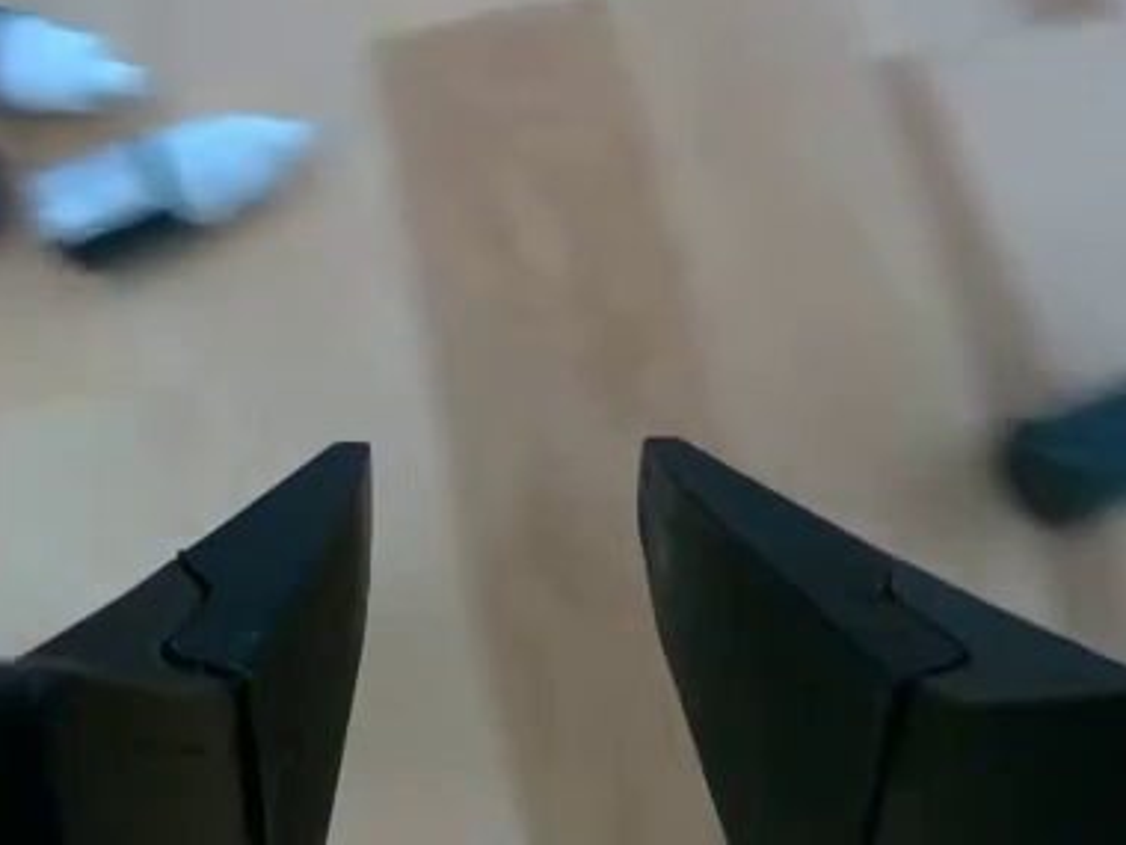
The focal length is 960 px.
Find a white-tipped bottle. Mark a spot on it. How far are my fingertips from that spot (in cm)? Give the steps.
Where the fingertips would meet: at (512, 489), depth ~ 11.0 cm
White-tipped bottle: at (170, 182), depth ~ 16.6 cm
Forward = object depth - fingertip depth = 16.6 - 11.0 = 5.6 cm
Right of the fingertips ~ -5.4 cm
Down from the fingertips ~ -4.3 cm
Total distance = sqrt(forward**2 + right**2 + down**2) = sqrt(5.6**2 + (-5.4)**2 + (-4.3)**2) = 8.9 cm
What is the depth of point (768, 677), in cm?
7.5
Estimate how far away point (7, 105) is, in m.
0.18
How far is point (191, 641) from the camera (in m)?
0.06
